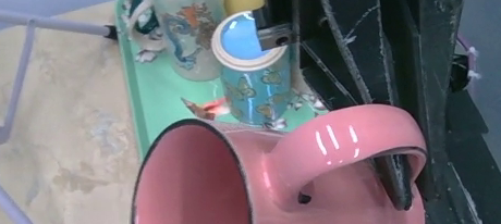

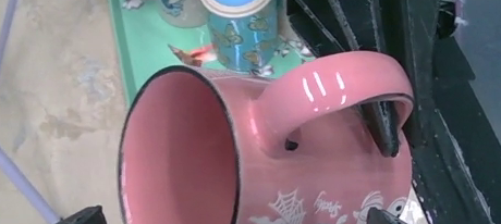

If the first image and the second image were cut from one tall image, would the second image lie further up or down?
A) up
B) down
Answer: B
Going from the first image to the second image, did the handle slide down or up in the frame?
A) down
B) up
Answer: B
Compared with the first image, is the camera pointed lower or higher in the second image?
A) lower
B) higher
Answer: A
